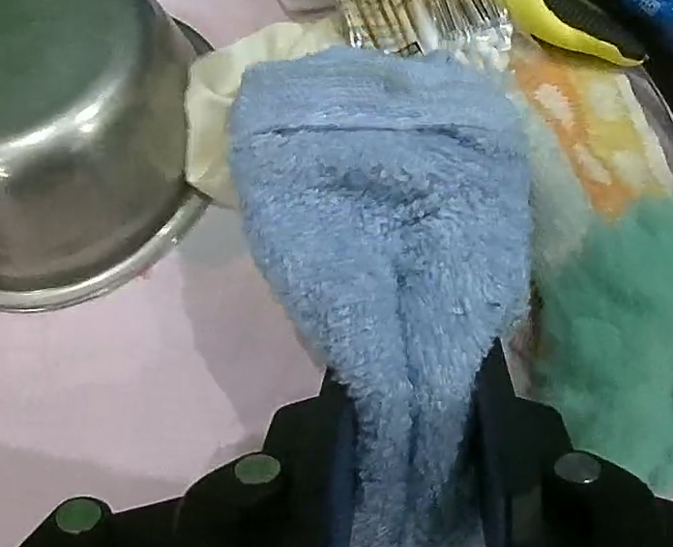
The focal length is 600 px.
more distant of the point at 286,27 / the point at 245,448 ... point at 286,27
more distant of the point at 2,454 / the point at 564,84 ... point at 564,84
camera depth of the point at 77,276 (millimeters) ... 165
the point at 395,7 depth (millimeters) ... 166
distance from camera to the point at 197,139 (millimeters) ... 169
